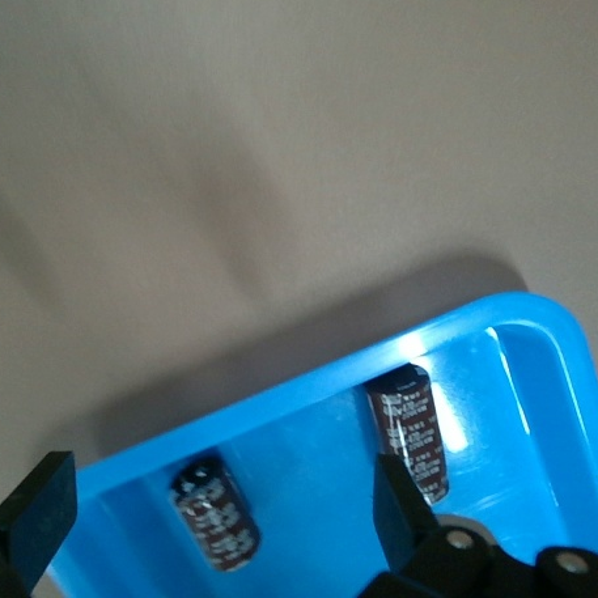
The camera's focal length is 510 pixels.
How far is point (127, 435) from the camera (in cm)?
25.1
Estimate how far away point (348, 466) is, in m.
0.258
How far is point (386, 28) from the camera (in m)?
0.201
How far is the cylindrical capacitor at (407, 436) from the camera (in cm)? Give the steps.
Actual span ≈ 2.6 cm
Opposite edges: (382, 443), (439, 429)
Span in pixels = √((439 − 382)² + (443 − 429)²) = 59 px
Distance from the camera = focal length × actual span ÷ span in pixels = 510 × 2.6 ÷ 59 = 22.5 cm
